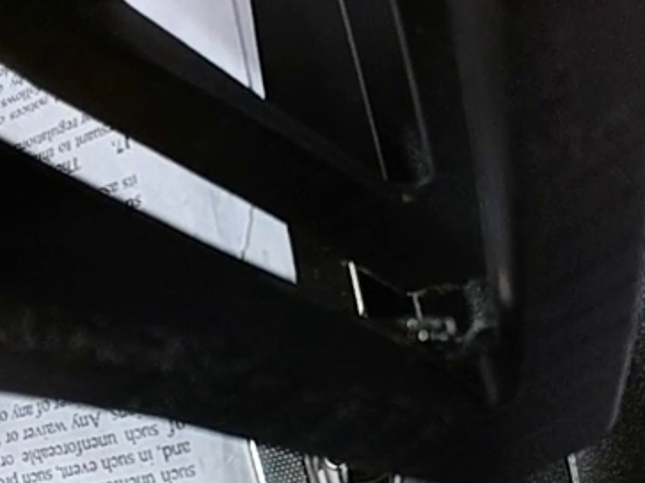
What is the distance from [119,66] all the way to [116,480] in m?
0.074

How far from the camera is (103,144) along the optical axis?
0.120 meters

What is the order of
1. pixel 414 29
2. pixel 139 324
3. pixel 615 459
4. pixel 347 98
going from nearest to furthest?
1. pixel 139 324
2. pixel 414 29
3. pixel 615 459
4. pixel 347 98

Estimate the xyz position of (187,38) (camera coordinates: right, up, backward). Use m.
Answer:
(-0.029, 0.044, -0.125)

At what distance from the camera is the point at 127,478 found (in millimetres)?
101

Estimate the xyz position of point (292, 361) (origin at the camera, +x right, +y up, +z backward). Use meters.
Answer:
(-0.002, -0.008, -0.039)

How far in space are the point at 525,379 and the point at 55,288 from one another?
0.109 feet

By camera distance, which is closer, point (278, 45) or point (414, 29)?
point (414, 29)

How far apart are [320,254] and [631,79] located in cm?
8.4

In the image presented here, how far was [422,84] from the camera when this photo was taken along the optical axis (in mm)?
71

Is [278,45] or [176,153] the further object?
[278,45]

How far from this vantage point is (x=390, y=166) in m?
0.112

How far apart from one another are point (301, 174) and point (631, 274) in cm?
4.3

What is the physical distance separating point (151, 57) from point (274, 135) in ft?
0.056

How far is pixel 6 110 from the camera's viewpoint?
125mm

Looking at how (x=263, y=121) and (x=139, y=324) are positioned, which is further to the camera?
(x=263, y=121)

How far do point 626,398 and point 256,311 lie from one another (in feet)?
0.278

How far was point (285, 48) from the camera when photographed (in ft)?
0.399

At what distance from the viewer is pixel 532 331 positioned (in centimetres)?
4.0

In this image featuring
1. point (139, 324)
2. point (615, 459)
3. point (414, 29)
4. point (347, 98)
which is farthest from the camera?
point (347, 98)

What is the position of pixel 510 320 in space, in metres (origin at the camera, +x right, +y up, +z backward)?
(0.013, -0.005, -0.040)

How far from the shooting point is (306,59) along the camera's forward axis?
121 millimetres

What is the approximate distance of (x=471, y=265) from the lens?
0.264 feet
